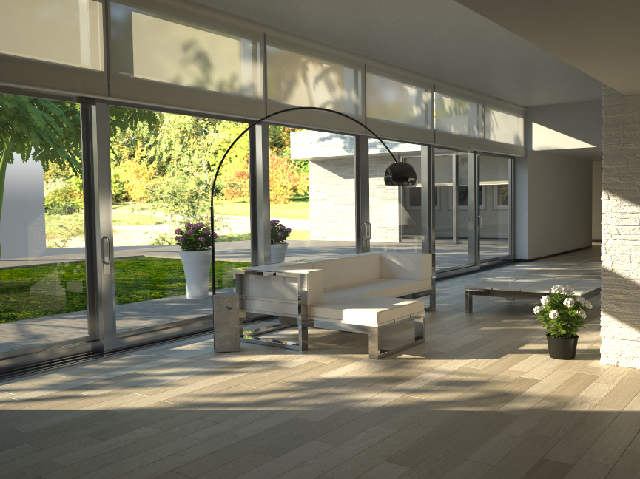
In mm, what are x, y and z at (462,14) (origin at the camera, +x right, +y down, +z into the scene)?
(1391, -2206, 6395)

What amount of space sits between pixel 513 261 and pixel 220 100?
8.49 meters

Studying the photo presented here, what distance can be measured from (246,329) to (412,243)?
3.72 m

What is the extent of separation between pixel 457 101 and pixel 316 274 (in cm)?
584

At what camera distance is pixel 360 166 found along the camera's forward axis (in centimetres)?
824

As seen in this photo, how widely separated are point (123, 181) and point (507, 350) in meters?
3.49

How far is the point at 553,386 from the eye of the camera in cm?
426

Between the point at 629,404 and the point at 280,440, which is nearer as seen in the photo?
the point at 280,440

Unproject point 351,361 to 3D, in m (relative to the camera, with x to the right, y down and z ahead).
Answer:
(0.24, 0.94, 5.04)

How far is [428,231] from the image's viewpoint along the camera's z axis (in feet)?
32.2

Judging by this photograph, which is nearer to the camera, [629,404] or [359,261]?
[629,404]

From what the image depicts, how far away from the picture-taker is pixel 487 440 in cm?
332

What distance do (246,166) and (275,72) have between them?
3.45ft

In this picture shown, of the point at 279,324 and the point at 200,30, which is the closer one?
the point at 200,30

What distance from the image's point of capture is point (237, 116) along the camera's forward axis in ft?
21.1

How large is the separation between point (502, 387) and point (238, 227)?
11.0 ft

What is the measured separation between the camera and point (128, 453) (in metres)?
3.25

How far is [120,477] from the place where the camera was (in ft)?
9.71

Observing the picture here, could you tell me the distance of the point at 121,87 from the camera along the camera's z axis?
5378 mm

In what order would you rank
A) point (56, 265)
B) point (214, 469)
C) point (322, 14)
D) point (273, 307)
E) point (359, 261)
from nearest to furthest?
1. point (214, 469)
2. point (56, 265)
3. point (273, 307)
4. point (322, 14)
5. point (359, 261)

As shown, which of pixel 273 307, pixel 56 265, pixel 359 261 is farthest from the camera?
pixel 359 261

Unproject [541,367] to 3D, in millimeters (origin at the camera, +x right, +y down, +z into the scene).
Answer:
(1611, 934, 4741)

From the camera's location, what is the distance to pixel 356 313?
5189 millimetres
